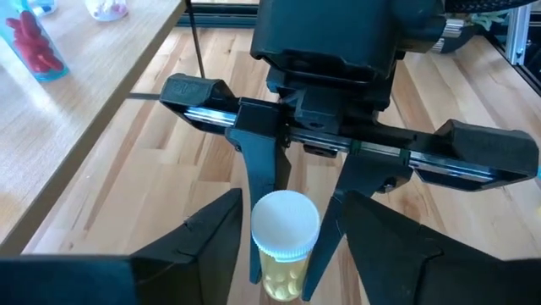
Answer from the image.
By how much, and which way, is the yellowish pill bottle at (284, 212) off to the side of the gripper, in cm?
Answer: 0.6 cm to the left
